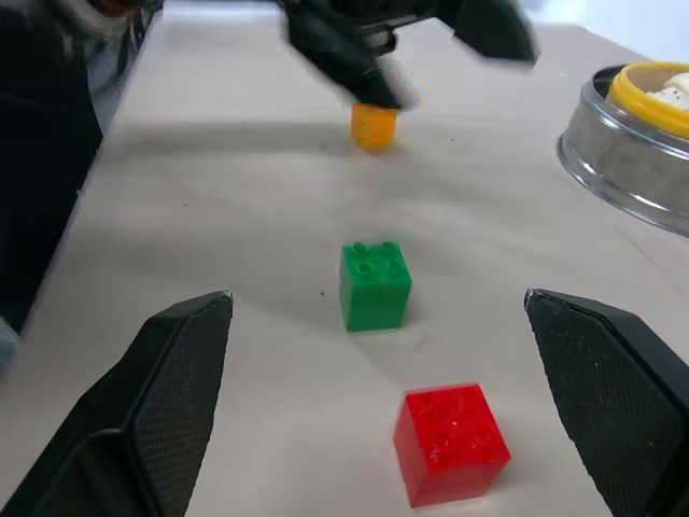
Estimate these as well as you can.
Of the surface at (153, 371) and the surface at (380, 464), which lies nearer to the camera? the surface at (153, 371)
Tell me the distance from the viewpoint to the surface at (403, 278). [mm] 206 millimeters
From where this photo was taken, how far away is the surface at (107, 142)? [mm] 362 millimeters
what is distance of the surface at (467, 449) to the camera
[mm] 143 millimeters
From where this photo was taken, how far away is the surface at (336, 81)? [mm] 177 millimeters
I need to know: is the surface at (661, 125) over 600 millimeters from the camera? no
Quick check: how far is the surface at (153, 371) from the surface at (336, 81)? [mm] 148 millimeters
